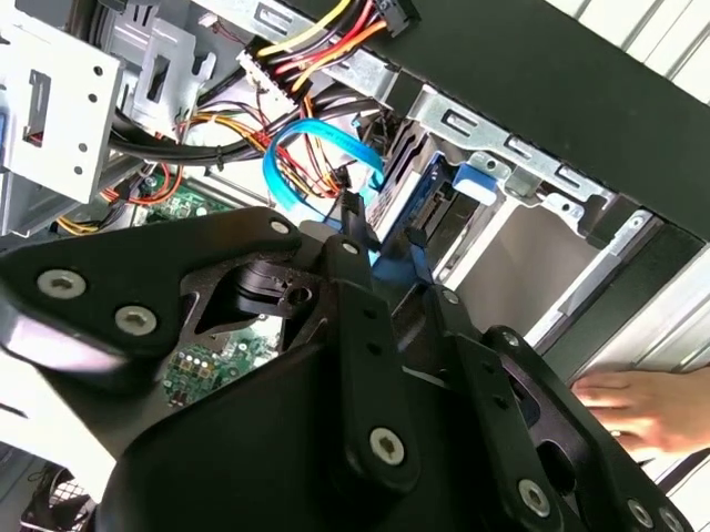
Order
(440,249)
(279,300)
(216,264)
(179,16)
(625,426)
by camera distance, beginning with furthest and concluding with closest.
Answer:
(625,426) > (179,16) > (440,249) > (279,300) > (216,264)

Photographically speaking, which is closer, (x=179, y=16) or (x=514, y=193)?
(x=514, y=193)

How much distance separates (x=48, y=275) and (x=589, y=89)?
0.153m

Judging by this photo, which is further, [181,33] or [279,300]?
[181,33]

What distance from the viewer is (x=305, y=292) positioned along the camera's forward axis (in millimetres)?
116

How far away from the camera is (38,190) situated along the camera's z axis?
202mm

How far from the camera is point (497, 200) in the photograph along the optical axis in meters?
0.183

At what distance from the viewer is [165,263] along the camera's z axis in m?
0.081

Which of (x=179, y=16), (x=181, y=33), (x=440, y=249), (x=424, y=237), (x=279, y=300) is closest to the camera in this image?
(x=279, y=300)

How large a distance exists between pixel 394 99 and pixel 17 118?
0.459ft

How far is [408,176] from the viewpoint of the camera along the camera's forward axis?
0.602 feet

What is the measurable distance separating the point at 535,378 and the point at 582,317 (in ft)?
0.275

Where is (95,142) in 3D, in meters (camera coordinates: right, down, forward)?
(-0.098, -0.046, 0.165)

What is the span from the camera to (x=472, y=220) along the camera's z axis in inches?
7.36

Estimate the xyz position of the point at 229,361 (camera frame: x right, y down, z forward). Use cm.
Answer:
(-11.5, 9.1, 40.5)

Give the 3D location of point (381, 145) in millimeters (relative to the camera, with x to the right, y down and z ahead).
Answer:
(18, -77, 286)

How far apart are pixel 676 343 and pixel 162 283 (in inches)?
17.83

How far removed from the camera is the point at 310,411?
0.073 metres

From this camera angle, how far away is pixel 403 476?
61 millimetres

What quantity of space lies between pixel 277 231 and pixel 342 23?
0.072m

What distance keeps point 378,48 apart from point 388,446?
0.119 meters

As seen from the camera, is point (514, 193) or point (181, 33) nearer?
point (514, 193)

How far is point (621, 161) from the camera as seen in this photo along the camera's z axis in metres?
0.149
